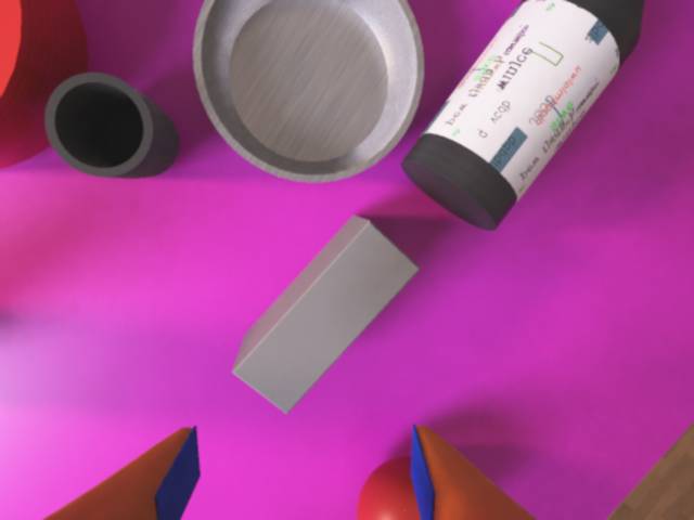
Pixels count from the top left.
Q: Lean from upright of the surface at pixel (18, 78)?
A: Approx. 0°.
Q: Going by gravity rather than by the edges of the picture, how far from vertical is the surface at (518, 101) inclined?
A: Approx. 73°.
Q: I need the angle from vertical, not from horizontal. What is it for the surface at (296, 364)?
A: Approx. 90°.
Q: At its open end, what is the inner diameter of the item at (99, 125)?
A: Approx. 1.2 inches.
